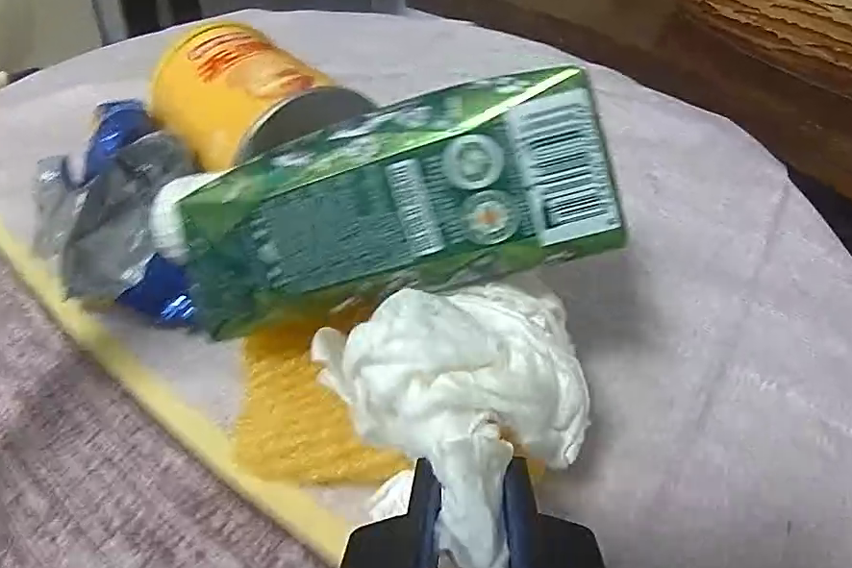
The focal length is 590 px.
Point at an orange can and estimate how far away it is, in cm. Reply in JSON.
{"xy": [225, 89], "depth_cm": 19.0}
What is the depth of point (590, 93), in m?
0.110
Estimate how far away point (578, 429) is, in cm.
12.9
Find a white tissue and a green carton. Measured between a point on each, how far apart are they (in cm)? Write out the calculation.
White tissue: pixel (438, 376), depth ≈ 12.6 cm
Green carton: pixel (481, 181), depth ≈ 11.9 cm
Offset across the image ≈ 4.1 cm
Depth offset = 12.6 - 11.9 = 0.7 cm
Distance = √(offset across the image² + depth offset²) = √(4.1² + 0.7²) = 4.2 cm
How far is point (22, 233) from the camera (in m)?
0.233
